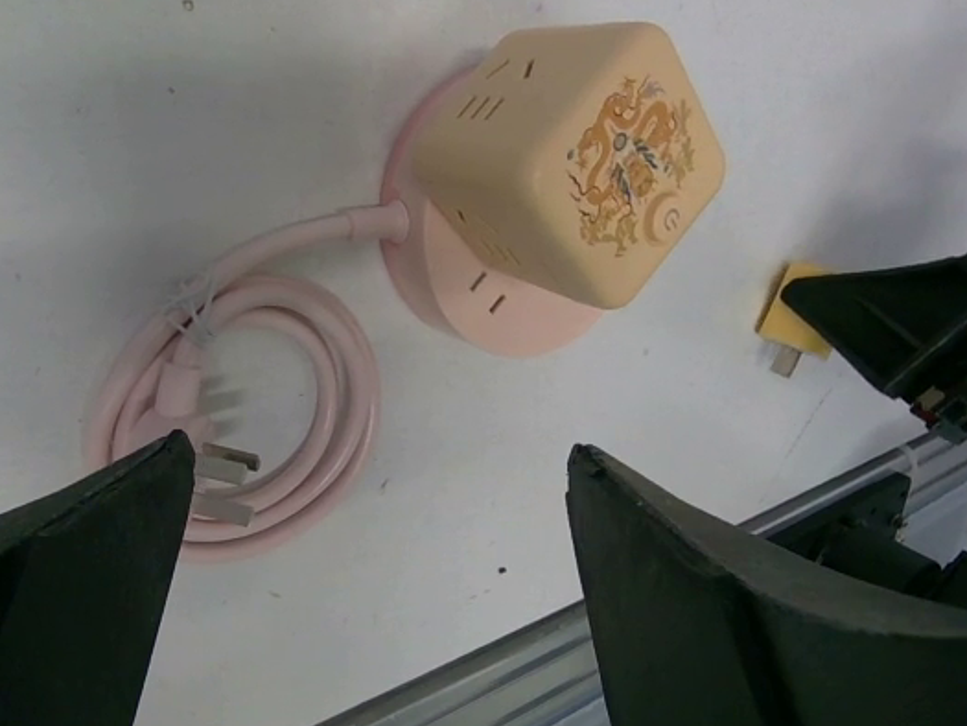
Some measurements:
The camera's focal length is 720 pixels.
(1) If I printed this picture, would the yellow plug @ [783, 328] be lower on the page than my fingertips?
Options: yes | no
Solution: no
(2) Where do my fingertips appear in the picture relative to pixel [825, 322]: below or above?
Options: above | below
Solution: below
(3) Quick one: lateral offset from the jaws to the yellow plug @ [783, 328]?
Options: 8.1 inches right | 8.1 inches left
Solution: 8.1 inches right
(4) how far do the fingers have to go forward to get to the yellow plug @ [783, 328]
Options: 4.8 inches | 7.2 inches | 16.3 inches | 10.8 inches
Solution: 7.2 inches
